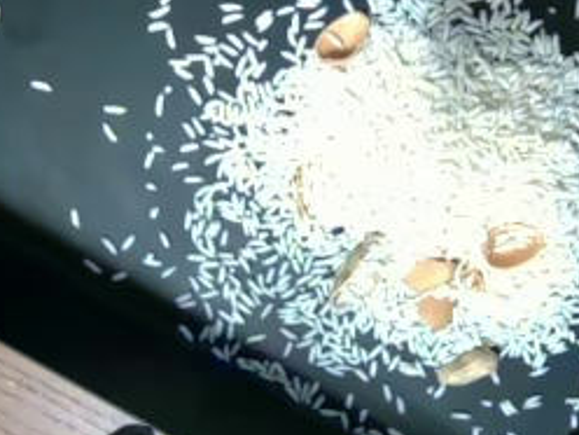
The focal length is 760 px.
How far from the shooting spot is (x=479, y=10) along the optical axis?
0.746ft

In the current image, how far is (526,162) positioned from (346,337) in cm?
8.4

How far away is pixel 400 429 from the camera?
26.4 centimetres

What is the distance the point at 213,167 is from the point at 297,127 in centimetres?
3.0

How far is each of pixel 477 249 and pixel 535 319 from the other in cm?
3.2

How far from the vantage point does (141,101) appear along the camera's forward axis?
251mm

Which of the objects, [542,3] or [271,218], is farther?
[271,218]

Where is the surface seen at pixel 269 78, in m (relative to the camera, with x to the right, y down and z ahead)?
(-0.005, -0.044, 0.242)

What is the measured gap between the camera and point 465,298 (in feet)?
0.811

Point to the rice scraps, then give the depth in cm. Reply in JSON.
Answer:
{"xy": [416, 218], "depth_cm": 24.3}

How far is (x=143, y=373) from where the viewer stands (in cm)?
25.0

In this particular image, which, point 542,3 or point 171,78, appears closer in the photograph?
point 542,3

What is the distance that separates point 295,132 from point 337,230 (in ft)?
0.113

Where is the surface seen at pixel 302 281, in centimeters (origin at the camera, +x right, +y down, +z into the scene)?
(0.5, 2.1, 25.5)

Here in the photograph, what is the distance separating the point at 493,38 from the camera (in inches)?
8.99

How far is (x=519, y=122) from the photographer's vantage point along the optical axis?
23.2 centimetres

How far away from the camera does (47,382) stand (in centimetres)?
28.3

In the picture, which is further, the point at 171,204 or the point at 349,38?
the point at 171,204
